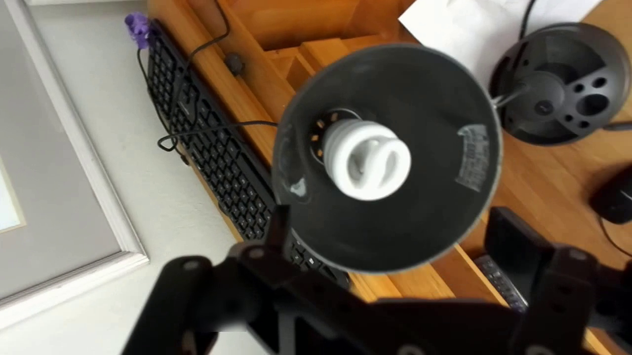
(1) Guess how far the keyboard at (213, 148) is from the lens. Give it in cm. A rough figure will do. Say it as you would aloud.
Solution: forty-seven centimetres
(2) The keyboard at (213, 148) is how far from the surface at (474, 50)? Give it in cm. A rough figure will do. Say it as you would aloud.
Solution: forty-six centimetres
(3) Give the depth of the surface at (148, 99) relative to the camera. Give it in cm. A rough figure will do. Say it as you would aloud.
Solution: seventy centimetres
